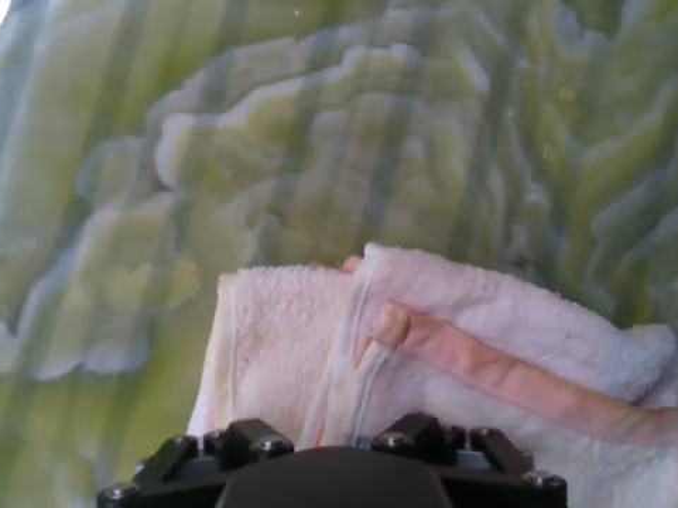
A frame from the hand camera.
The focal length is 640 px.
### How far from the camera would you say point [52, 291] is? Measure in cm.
26.6

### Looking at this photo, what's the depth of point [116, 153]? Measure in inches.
10.6

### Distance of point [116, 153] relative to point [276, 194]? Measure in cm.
6.9

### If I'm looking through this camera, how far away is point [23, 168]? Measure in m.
0.266

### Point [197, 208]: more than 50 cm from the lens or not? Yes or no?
no

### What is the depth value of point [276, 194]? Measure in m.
0.274

